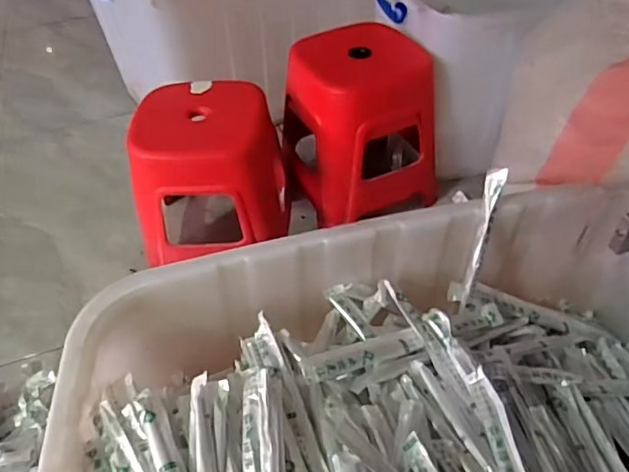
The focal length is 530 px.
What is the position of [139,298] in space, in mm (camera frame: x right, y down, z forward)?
(-186, 66, 560)

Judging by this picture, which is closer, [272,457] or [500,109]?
[272,457]

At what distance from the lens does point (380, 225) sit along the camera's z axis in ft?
2.044

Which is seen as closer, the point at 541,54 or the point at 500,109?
the point at 541,54

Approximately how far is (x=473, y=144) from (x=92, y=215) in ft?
2.960

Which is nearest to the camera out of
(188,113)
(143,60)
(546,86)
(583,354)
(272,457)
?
(272,457)

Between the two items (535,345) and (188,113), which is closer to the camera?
(535,345)

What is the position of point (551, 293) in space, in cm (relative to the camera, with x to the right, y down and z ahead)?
(33.5, 8.1, 76.1)

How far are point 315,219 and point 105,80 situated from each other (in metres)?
0.943

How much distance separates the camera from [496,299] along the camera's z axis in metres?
0.710

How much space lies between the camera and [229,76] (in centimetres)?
127.3

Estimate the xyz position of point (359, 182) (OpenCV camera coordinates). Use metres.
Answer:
(0.092, -0.111, 1.100)

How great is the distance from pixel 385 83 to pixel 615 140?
1.333 ft

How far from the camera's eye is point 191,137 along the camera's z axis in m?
0.960

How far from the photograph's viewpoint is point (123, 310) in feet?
1.827

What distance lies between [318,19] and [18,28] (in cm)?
122.5

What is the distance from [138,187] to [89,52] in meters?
1.058

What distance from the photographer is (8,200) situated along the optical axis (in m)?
1.311

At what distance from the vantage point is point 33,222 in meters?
1.254

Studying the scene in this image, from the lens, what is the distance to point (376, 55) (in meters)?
1.039

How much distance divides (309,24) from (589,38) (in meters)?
0.733

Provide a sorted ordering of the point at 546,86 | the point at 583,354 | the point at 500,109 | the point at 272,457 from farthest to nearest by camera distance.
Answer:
the point at 500,109 → the point at 546,86 → the point at 583,354 → the point at 272,457

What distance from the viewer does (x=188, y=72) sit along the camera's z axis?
4.016 ft
